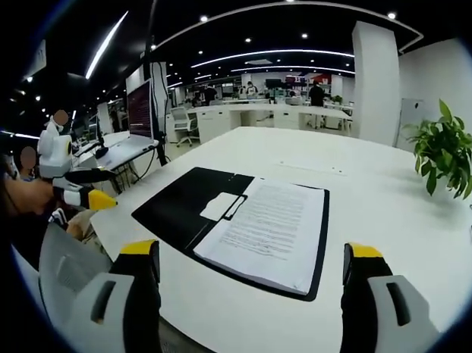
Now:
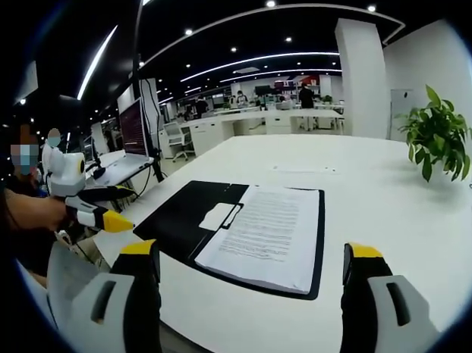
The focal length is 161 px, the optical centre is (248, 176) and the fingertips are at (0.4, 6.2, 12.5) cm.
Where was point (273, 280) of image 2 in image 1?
[273, 278]
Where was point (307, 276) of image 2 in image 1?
[307, 277]
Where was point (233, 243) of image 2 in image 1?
[234, 236]
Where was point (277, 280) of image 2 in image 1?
[277, 279]
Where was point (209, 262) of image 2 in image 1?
[209, 253]
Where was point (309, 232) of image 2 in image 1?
[313, 231]
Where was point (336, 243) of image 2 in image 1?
[338, 244]
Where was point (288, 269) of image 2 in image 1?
[290, 268]
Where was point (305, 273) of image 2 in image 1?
[306, 273]
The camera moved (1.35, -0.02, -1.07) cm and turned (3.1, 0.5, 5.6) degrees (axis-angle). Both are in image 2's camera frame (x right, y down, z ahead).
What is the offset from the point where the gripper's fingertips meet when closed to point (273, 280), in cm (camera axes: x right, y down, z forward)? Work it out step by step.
Match in image 1: (273, 278)
Lens distortion: too large to triangulate
Depth ≈ 21.4 cm
Right of the camera ≈ 3.9 cm
Down from the camera ≈ 16.5 cm
Offset = (right, down, depth) - fingertips = (3.9, 16.5, 21.4) - (0.4, 6.2, 12.5) = (3.5, 10.3, 8.9) cm
Is that point where the fingertips would close? no
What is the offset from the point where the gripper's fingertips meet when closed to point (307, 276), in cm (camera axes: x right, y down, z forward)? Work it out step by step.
Match in image 1: (307, 277)
Lens distortion: too large to triangulate
Depth ≈ 20.8 cm
Right of the camera ≈ 9.5 cm
Down from the camera ≈ 16.1 cm
Offset = (right, down, depth) - fingertips = (9.5, 16.1, 20.8) - (0.4, 6.2, 12.5) = (9.1, 9.9, 8.3) cm
Is that point where the fingertips would close? no
